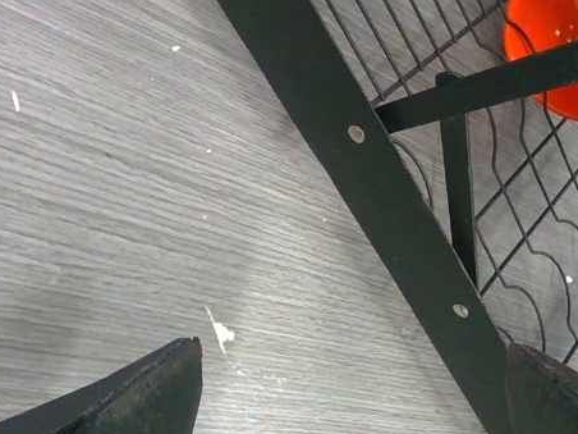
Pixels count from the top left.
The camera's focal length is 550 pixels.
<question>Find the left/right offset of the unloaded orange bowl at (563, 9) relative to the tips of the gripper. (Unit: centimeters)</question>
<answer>Estimate: 12.8 centimeters to the right.</answer>
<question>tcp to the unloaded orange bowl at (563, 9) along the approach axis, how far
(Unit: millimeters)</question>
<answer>About 271 millimeters along the axis.</answer>
